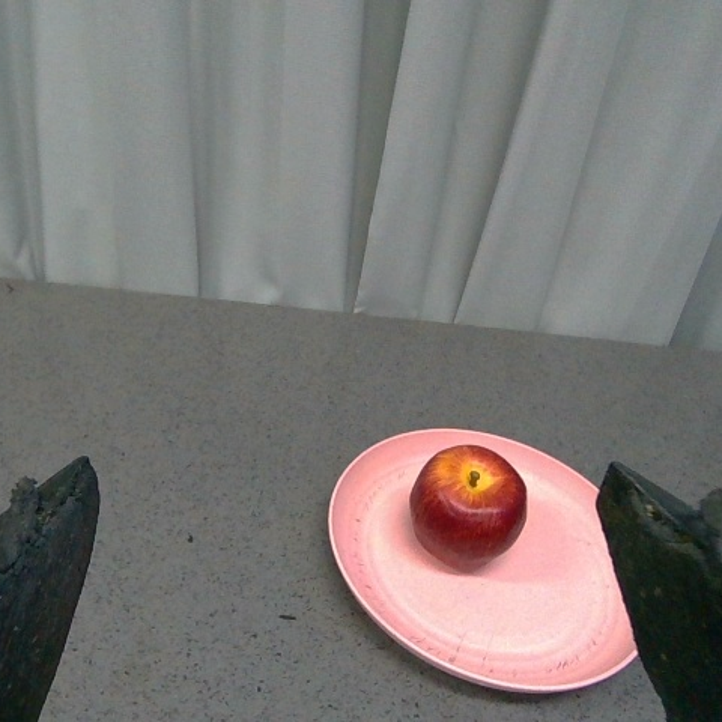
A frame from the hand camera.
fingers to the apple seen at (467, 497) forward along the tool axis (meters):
0.223
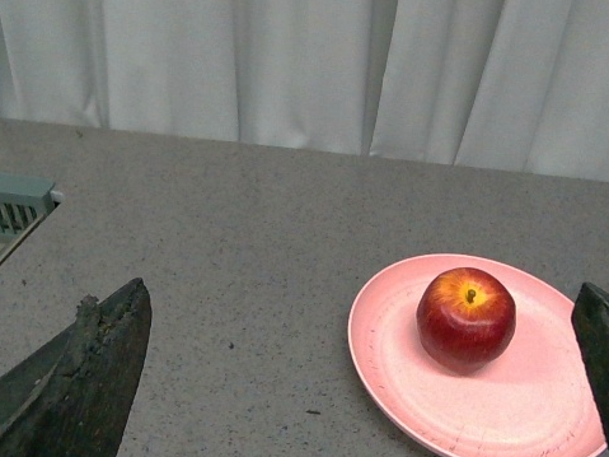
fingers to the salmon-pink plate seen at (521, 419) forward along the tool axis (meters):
0.180
